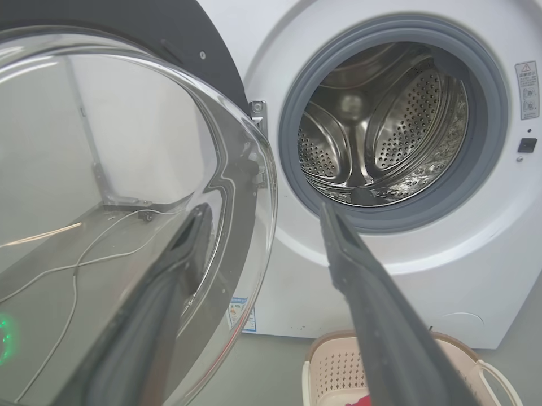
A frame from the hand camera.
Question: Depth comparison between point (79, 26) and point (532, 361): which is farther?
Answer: Point (532, 361).

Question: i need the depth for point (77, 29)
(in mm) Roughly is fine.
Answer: 180 millimeters.

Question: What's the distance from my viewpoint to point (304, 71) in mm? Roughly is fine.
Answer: 408 millimeters.

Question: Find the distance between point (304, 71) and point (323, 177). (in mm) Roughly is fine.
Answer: 488 millimeters.

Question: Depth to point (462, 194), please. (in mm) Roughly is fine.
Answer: 458 millimeters.

